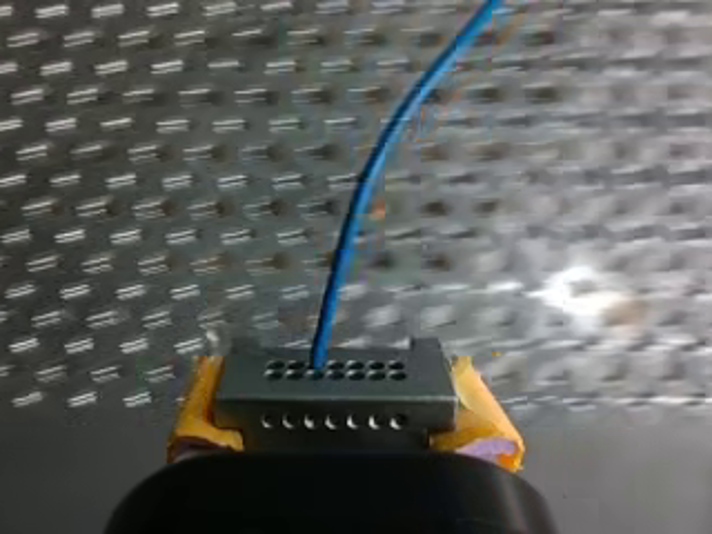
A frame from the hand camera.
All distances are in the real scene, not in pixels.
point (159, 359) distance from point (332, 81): 4.6 in
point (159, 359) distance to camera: 9.4 in
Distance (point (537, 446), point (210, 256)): 5.4 in
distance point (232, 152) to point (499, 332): 4.5 in
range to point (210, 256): 9.4 in
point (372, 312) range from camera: 9.5 in
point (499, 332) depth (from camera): 9.5 in
